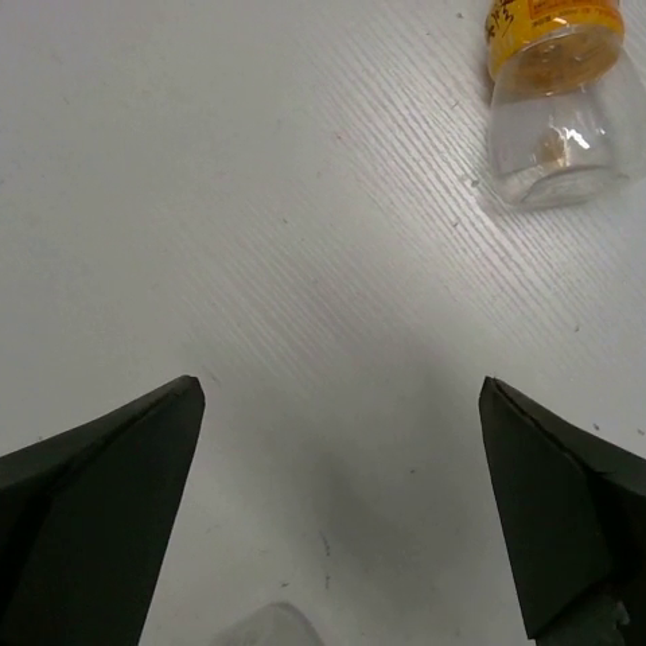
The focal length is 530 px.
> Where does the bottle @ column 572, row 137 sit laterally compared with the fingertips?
96 mm right
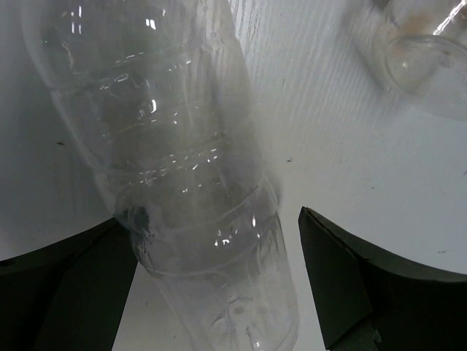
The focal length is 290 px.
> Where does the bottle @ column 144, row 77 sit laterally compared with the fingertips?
32 mm left
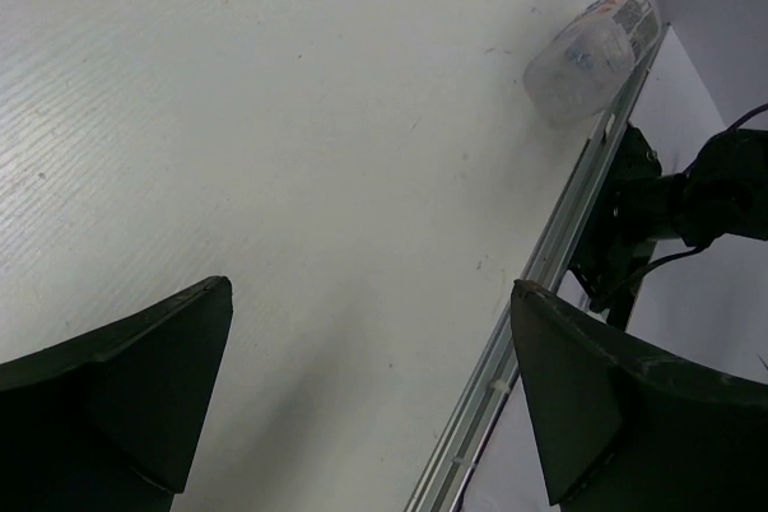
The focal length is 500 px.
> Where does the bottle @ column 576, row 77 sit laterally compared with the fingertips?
169 mm right
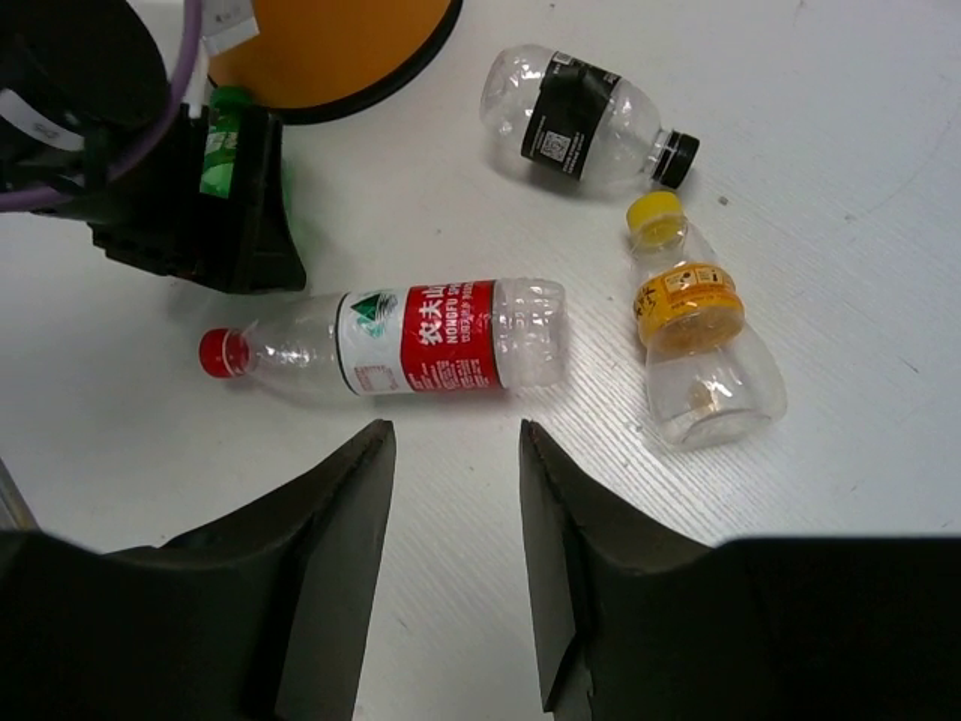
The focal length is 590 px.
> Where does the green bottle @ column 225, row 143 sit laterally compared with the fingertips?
139 mm left
